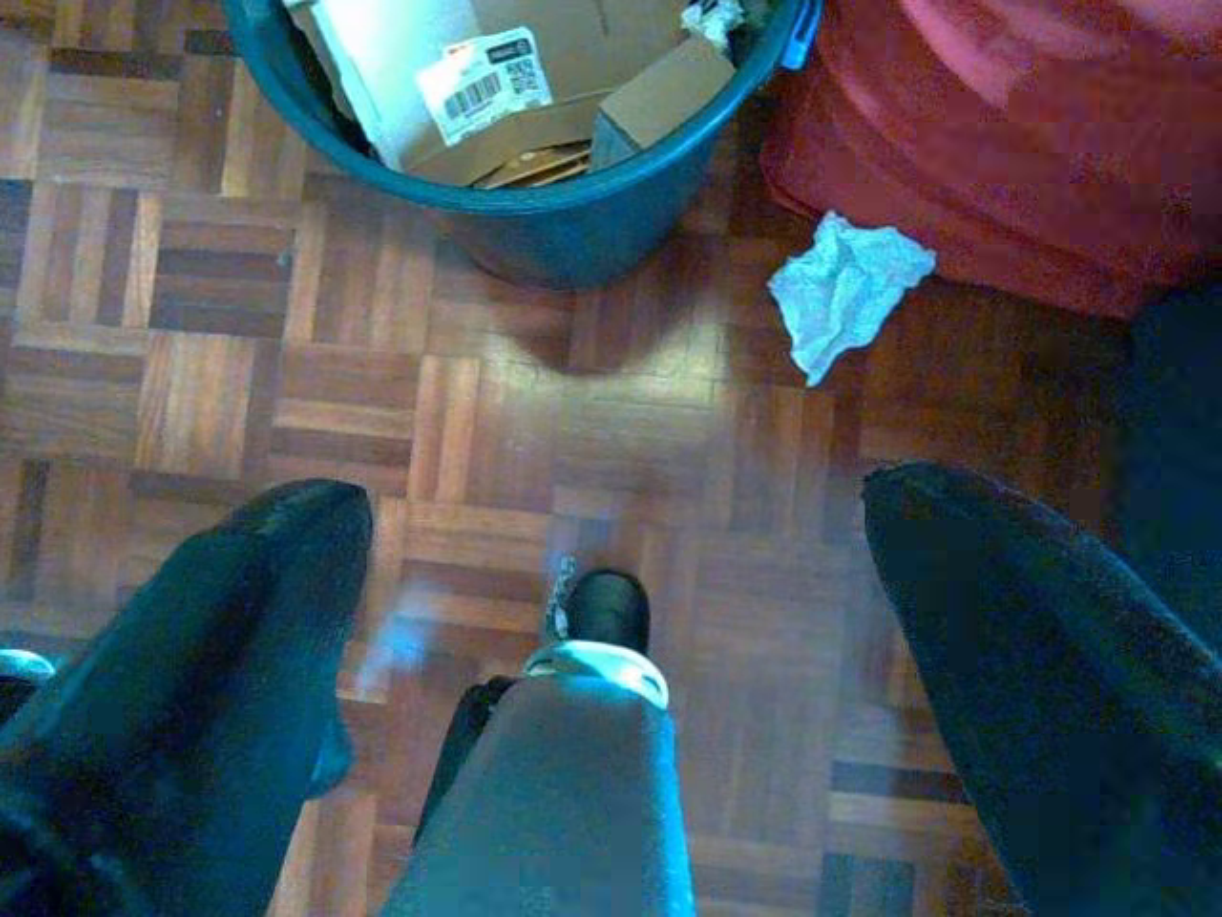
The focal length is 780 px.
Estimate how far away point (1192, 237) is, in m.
0.500
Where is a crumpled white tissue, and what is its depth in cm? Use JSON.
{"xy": [841, 291], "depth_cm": 60.0}
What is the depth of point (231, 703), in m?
0.065
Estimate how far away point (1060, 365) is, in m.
0.620
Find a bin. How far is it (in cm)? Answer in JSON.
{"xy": [571, 213], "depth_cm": 39.2}
